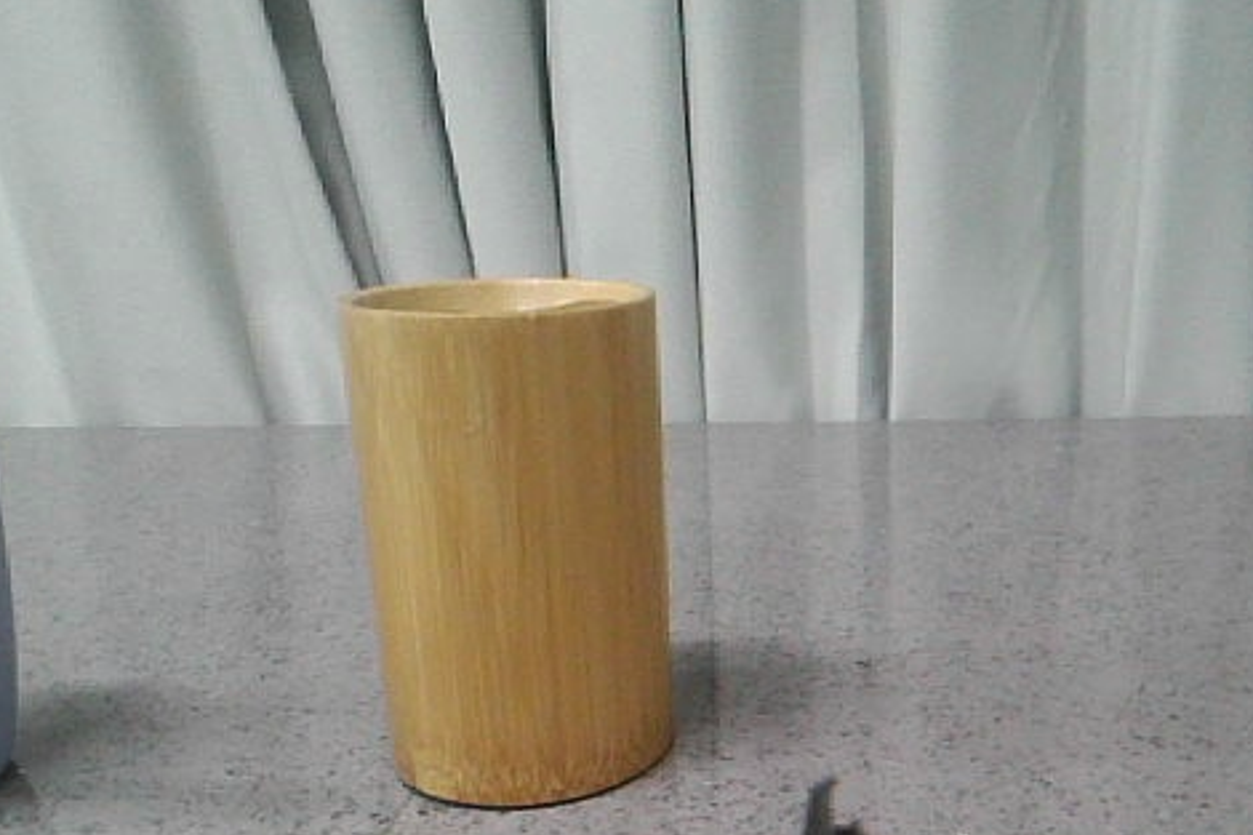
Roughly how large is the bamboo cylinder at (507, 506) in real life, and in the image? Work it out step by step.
True size ~ 14.9 cm
Edge pixels: (496, 282), (522, 804)
Size in pixels = sqrt((522 - 496)**2 + (804 - 282)**2) = 523 px
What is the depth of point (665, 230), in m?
0.743
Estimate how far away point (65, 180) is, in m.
0.750
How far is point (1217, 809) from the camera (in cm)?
34.0
